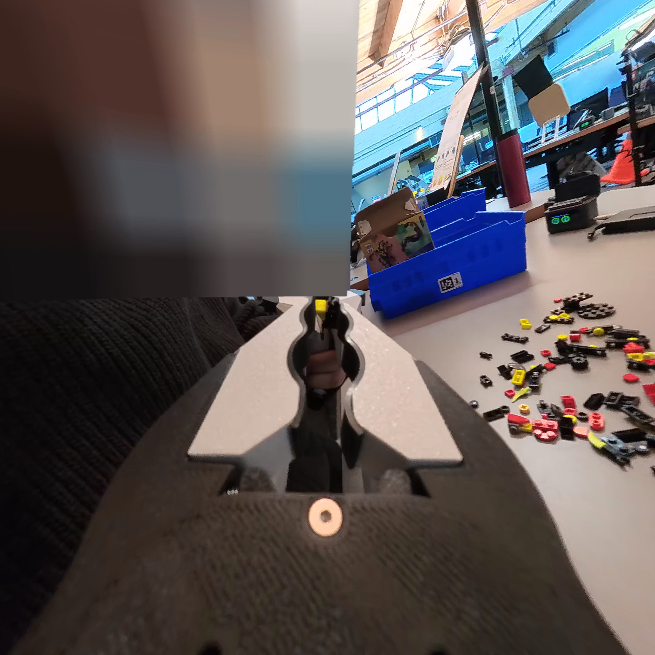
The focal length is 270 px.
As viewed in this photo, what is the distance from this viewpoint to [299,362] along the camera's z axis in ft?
0.33

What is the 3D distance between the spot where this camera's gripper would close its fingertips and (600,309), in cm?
35.6

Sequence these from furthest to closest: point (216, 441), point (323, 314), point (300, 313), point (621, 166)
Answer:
point (621, 166) > point (323, 314) > point (300, 313) > point (216, 441)

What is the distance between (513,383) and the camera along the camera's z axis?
272 mm

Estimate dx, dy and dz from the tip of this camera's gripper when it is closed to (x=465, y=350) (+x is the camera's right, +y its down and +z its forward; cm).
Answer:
(18.2, 4.4, 21.1)

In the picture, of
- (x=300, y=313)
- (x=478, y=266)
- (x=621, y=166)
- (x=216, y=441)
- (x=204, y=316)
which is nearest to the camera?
(x=216, y=441)

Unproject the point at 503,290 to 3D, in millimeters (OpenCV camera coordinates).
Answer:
(300, -63, 468)

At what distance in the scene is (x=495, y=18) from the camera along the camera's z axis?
493.9cm

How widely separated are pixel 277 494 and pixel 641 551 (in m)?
0.21

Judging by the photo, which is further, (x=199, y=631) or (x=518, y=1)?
(x=518, y=1)

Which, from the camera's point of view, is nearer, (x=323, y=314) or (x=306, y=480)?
(x=323, y=314)

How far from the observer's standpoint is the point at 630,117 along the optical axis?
1556mm

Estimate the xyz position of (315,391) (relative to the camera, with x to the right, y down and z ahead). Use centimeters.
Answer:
(-1.2, 6.3, 26.9)

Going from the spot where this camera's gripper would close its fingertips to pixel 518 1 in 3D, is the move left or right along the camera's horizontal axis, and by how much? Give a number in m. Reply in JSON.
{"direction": "right", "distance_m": 3.335}

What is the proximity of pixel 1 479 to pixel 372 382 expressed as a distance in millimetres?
152

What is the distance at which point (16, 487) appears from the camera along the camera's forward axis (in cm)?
11.2

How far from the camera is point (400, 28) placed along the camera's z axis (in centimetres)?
458.5

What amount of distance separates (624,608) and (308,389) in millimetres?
222

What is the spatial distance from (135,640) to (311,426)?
0.26m

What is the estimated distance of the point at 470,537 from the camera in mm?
47

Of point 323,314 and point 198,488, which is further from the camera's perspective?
point 323,314

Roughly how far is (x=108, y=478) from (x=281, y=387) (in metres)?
0.13

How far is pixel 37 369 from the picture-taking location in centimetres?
12.6

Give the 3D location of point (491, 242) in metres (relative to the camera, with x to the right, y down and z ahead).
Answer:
(0.284, -0.148, 0.477)

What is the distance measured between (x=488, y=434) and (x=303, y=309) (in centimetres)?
8.1

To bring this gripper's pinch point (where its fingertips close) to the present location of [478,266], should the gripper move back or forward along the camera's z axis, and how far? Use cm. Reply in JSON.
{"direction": "forward", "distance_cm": 34.7}

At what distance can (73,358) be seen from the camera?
0.457ft
